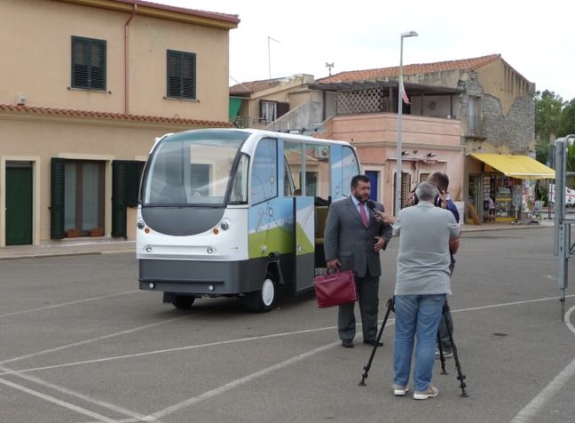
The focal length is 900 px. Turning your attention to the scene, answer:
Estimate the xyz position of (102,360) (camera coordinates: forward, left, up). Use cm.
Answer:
(912, 187, -150)

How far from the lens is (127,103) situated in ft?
91.6

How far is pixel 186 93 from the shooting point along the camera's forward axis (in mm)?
29656

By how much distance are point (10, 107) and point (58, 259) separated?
16.8ft

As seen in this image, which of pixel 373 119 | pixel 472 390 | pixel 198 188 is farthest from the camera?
pixel 373 119

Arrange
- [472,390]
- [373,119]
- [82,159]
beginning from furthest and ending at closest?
[373,119], [82,159], [472,390]

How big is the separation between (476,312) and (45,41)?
1728 centimetres

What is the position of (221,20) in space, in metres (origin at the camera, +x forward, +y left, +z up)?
(30.11, 2.20, 6.34)

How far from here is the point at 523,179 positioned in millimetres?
46125

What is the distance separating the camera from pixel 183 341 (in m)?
10.3

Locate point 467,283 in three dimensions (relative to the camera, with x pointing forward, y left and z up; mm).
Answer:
(16688, -3315, -1318)

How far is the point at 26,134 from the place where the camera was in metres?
25.5

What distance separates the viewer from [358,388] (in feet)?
25.9

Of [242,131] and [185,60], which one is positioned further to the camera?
[185,60]

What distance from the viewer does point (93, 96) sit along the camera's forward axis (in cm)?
2706

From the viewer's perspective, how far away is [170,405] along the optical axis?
7266mm

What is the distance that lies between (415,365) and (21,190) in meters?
19.9

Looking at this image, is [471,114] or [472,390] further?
[471,114]

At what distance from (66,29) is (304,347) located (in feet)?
62.1

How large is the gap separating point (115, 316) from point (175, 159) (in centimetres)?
228

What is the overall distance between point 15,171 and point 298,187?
45.8ft

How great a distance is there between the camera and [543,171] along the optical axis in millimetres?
45906

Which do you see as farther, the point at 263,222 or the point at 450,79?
the point at 450,79
